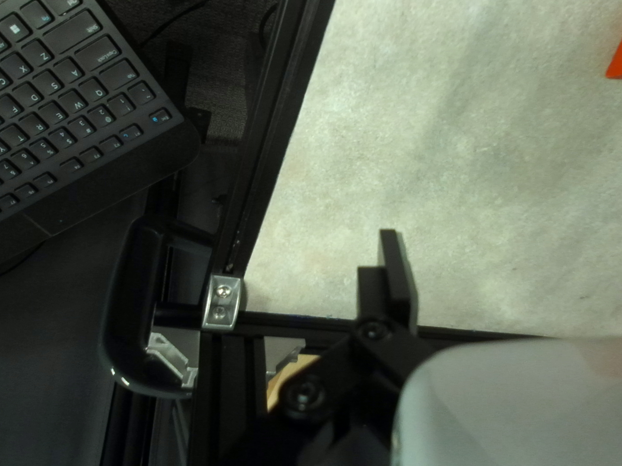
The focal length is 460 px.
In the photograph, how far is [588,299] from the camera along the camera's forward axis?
0.362 meters

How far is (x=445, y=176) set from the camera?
260 millimetres

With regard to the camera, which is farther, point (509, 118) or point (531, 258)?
point (531, 258)

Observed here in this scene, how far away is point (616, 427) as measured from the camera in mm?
63

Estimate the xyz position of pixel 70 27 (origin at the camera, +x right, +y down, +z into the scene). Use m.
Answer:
(-0.167, -0.144, 0.333)

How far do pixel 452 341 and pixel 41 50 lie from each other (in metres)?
0.368

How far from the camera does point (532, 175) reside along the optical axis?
10.60 inches

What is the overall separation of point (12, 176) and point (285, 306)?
0.866ft

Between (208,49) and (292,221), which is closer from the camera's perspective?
(292,221)

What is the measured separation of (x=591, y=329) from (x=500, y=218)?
0.190 m

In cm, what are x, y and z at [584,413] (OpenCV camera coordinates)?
(4.0, 2.7, 6.6)

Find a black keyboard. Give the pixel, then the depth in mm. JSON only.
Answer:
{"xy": [45, 112], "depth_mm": 367}

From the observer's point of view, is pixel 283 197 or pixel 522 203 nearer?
pixel 283 197

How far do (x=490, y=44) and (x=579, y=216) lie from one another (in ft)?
0.491

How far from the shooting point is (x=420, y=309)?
33.5 centimetres

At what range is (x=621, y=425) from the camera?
0.208 feet

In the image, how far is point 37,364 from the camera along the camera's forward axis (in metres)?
0.606

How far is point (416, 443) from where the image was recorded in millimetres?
67
